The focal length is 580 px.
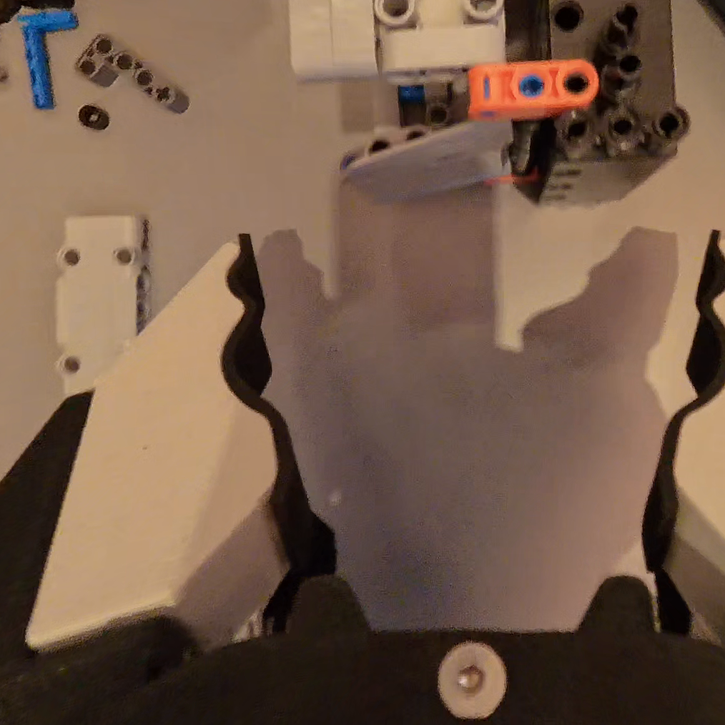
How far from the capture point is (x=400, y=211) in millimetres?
174

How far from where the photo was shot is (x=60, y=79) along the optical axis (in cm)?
19.6

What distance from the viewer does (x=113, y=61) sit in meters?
0.184

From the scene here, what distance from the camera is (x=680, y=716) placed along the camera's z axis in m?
0.047

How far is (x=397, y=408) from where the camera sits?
0.596ft

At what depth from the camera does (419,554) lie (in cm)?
18.5
